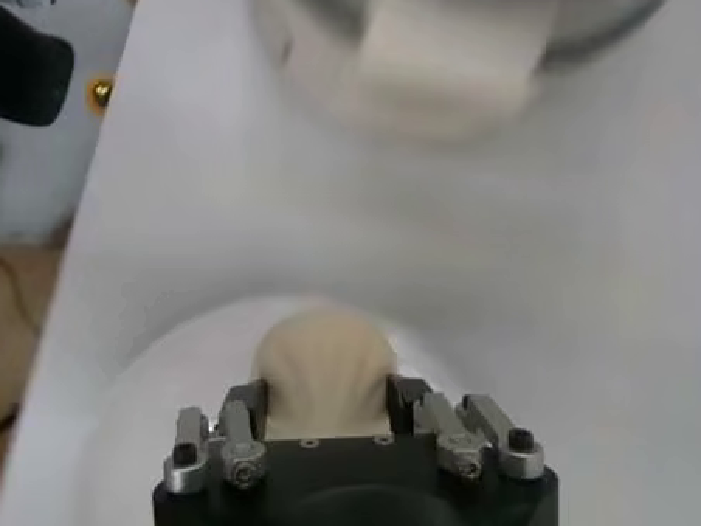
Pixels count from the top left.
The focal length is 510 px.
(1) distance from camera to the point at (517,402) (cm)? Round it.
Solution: Looks like 44 centimetres.
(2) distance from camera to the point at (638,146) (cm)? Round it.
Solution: Looks like 49 centimetres.
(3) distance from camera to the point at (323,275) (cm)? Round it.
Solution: Looks like 42 centimetres.
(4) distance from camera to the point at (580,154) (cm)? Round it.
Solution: Looks like 48 centimetres.
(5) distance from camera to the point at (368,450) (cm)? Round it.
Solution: Looks like 16 centimetres.
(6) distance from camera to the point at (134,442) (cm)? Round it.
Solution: Looks like 37 centimetres.
